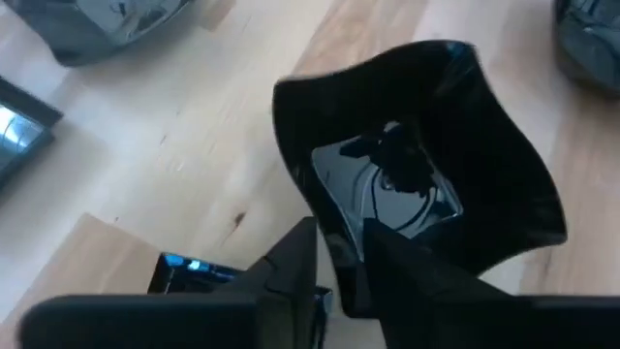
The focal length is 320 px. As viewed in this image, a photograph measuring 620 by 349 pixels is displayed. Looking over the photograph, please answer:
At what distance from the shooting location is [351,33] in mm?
164

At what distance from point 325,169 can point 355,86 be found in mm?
32

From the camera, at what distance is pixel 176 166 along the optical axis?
135 mm

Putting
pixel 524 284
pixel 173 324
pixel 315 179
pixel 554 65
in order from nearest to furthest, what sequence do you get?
pixel 173 324, pixel 315 179, pixel 524 284, pixel 554 65

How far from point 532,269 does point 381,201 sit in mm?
80

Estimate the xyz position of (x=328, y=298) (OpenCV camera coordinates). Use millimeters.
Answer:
(7, 43, 113)

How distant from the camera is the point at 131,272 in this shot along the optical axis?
0.397ft

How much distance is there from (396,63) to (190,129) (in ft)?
0.299

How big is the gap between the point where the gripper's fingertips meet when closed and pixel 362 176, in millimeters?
21

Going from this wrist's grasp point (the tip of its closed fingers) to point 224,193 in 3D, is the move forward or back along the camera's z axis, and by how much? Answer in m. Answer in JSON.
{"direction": "forward", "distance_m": 0.024}

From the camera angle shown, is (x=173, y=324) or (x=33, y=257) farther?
(x=33, y=257)

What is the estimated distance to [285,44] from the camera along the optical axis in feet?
0.519

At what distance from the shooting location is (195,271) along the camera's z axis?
0.362 ft

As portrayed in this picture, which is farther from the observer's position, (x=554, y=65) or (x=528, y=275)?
(x=554, y=65)

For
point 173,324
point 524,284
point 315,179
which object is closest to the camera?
point 173,324

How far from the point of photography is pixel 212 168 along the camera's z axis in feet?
0.447

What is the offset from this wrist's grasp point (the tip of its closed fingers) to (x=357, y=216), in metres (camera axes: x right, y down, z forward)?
(0.006, -0.005, 0.000)

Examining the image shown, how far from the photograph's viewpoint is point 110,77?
0.144 meters

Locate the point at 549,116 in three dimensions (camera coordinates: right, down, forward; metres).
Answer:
(0.123, -0.031, 0.160)

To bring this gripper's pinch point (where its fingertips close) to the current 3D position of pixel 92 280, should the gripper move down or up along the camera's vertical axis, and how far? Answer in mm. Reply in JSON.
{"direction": "down", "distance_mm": 21}

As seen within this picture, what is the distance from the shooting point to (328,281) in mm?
127

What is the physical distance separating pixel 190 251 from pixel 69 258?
0.045 meters

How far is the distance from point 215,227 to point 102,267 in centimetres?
4.5

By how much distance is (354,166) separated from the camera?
11.5 cm

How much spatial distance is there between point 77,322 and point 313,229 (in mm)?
67

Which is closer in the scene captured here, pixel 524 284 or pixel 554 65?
pixel 524 284

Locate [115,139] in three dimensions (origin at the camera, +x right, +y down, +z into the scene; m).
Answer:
(-0.085, -0.016, 0.136)
